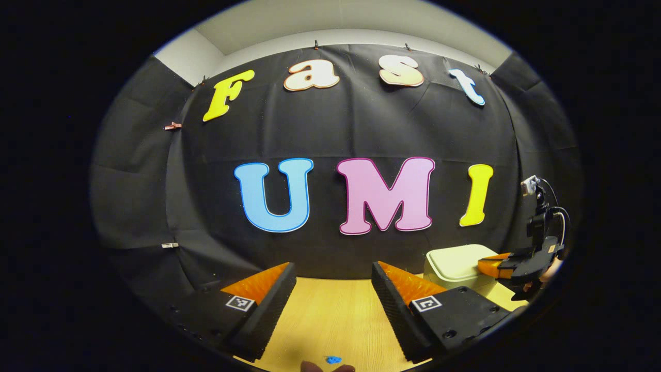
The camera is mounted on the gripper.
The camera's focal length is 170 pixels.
What is the depth value of the spot at [249, 187] (centimetres)? Roughly 59.5 cm
Give me the depth of the spot at [222, 200]. Measure in centimetres. Roughly 61.1 cm
what depth is the spot at [458, 197] at
Measure in centimetres. Roughly 53.3 cm
What's the depth to the spot at [375, 146] (centimetres)? Roughly 54.8 cm
For this image, determine the depth of the spot at [373, 200]. Measure in centimetres. Roughly 57.0 cm
i need the depth for the spot at [326, 188]
Measure in centimetres. Roughly 58.0 cm
distance from camera to the spot at [434, 227] (centimetres)? Roughly 55.8 cm
